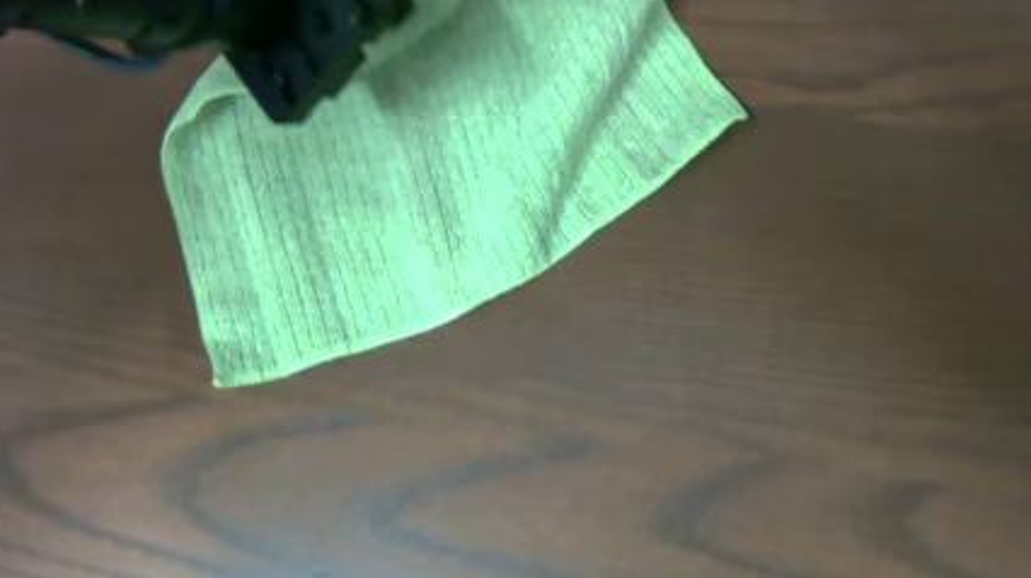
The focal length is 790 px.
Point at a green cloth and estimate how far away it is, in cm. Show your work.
Location: (528, 110)
Endpoints: (190, 264), (668, 15)
Size in pixels = sqrt((668 - 190)^2 + (264 - 15)^2) = 539 px
Physical size ≈ 27.5 cm
Depth = focal length * physical size / size in pixels = 790 * 27.5 / 539 = 40.3 cm
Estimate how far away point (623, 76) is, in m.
0.403
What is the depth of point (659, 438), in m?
0.368
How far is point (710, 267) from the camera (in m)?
0.383
